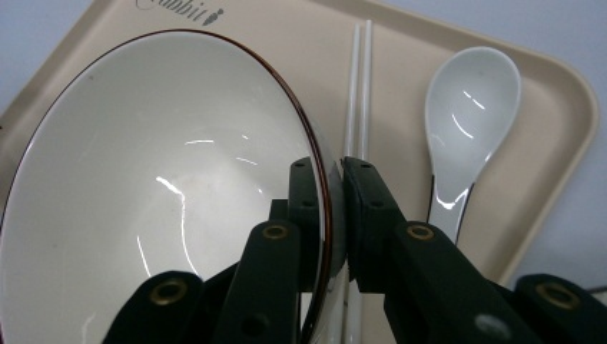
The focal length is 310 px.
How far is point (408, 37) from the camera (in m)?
0.191
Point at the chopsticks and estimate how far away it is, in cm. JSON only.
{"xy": [365, 92], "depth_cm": 18.8}
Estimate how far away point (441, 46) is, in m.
0.182
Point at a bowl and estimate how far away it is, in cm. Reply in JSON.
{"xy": [156, 194], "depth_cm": 17.8}
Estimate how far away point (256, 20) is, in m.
0.233
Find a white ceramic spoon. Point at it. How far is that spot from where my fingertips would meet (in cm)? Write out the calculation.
Where the fingertips would meet: at (327, 190), depth ~ 11.2 cm
White ceramic spoon: at (470, 108), depth ~ 15.5 cm
Forward = object depth - fingertip depth = 15.5 - 11.2 = 4.3 cm
Right of the fingertips ~ 7.5 cm
Down from the fingertips ~ -3.8 cm
Distance = sqrt(forward**2 + right**2 + down**2) = sqrt(4.3**2 + 7.5**2 + (-3.8)**2) = 9.4 cm
